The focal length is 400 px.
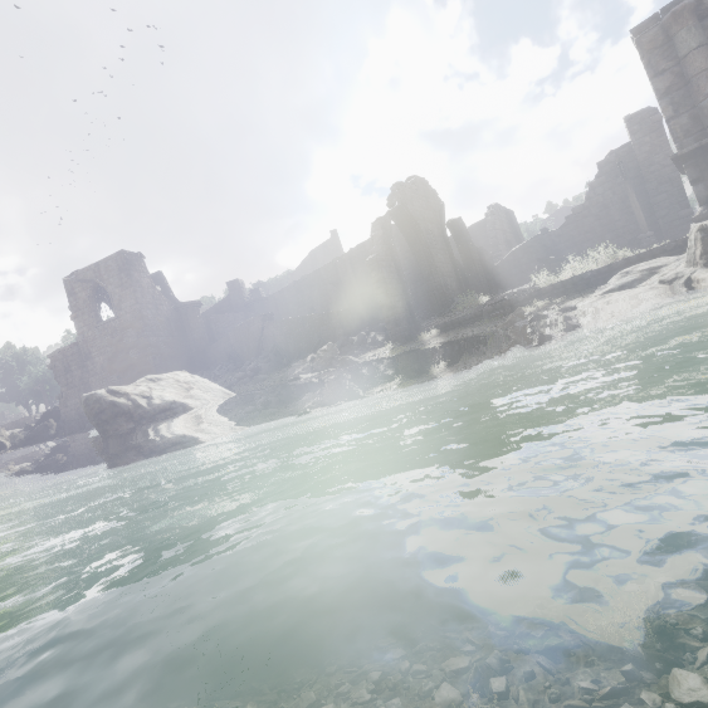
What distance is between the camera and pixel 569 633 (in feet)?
8.01

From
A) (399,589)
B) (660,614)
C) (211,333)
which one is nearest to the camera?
(660,614)

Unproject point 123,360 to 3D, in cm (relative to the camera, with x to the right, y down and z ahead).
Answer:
(-1638, 40, 2869)

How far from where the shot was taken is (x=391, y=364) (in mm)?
14375

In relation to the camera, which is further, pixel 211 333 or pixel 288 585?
pixel 211 333

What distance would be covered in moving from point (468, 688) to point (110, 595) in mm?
5005

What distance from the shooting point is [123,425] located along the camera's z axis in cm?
1263

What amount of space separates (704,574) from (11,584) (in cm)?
937

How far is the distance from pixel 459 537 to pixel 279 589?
1.85 meters

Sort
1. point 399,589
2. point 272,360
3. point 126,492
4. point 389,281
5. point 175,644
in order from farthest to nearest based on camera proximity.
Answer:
point 272,360 → point 389,281 → point 126,492 → point 175,644 → point 399,589

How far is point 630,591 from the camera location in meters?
2.59

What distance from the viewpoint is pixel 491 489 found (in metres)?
4.63

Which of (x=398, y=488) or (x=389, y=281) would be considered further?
(x=389, y=281)

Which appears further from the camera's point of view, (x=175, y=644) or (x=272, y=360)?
(x=272, y=360)

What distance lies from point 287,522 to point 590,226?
884 inches

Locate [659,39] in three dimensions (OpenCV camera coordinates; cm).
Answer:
(814, -838, 1037)

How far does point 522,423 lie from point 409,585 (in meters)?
3.63

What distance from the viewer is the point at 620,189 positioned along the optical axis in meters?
20.2

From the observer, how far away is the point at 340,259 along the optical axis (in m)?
31.4

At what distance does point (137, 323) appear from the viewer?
28.2 m

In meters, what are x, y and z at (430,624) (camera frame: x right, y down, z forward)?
(0.53, 1.88, 2.89)

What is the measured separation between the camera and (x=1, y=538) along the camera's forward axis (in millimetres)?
10462

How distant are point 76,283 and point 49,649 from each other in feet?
105
